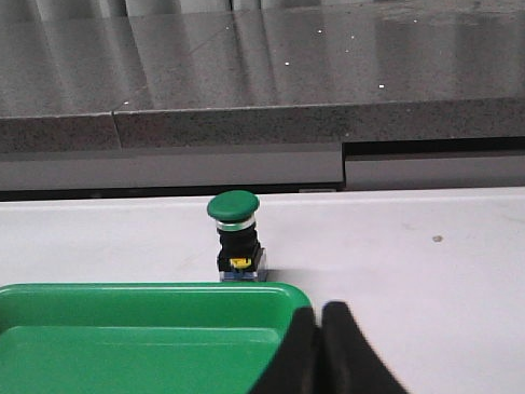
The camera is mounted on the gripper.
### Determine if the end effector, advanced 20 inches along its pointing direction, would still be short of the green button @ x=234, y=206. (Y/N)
N

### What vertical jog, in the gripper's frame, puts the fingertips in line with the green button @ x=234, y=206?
6.8 centimeters down

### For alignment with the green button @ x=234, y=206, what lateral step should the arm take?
6.4 centimeters left

